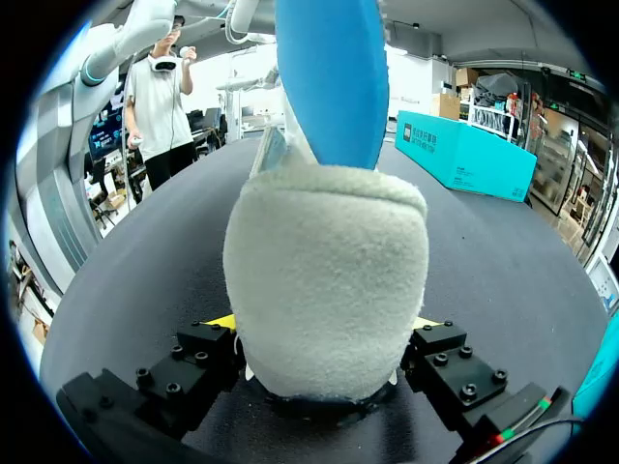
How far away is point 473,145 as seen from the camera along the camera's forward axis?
28.3 centimetres

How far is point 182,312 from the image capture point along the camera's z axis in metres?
0.133

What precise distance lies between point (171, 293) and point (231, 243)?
0.156 metres

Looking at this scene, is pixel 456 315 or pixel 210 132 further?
pixel 210 132

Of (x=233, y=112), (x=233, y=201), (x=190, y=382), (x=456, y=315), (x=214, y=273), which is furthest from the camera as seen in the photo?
(x=233, y=112)

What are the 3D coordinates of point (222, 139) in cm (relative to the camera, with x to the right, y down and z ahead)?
(-119.8, -117.9, 201.5)

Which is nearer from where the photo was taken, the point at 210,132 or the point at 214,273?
the point at 214,273

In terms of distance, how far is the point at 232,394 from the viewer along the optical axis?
0.290ft

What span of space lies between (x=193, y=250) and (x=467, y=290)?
28.8 centimetres

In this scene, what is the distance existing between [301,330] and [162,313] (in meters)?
0.158

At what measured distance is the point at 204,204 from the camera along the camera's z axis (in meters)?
0.284

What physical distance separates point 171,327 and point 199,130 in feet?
7.589

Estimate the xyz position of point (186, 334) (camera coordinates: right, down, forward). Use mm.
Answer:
(-54, 38, 60)

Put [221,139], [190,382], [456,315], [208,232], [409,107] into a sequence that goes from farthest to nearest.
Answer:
[409,107] > [221,139] > [208,232] > [456,315] > [190,382]

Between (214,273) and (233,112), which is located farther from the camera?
(233,112)

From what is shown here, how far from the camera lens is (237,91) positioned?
1460 millimetres

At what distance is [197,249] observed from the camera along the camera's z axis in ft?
0.648

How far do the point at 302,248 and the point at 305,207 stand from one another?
0.010 m

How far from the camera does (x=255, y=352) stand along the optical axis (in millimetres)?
61

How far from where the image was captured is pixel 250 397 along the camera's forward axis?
0.291 ft

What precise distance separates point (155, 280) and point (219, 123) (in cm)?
254.3

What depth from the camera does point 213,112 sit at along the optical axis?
5.643 feet

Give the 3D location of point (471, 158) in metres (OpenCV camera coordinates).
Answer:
(0.292, -0.158, 0.299)
